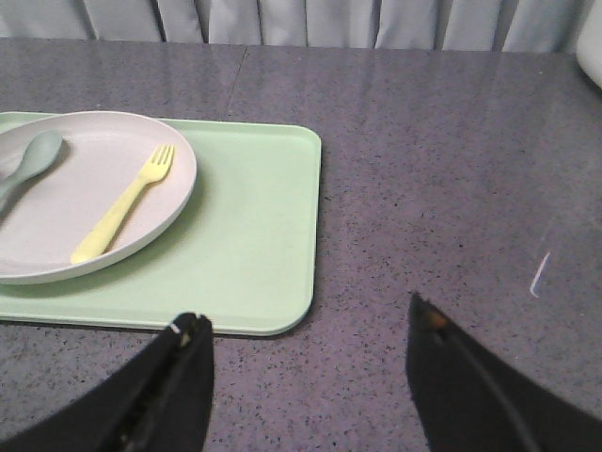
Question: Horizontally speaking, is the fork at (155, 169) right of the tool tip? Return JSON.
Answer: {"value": false}

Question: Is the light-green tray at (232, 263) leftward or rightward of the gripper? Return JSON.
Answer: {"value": "left"}

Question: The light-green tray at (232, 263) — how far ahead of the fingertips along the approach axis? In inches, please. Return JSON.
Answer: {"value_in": 9.4}

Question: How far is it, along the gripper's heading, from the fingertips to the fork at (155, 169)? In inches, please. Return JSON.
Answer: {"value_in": 13.6}

